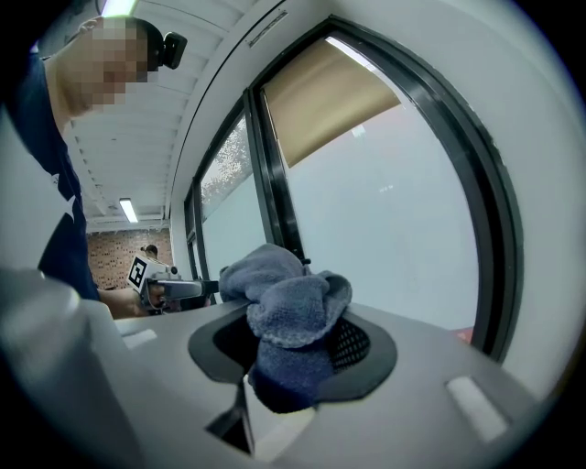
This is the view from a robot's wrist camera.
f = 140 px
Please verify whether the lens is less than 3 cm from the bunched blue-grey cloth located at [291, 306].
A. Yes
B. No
B
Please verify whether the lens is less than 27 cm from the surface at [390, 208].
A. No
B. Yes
A
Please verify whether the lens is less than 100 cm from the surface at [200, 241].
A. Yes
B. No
B
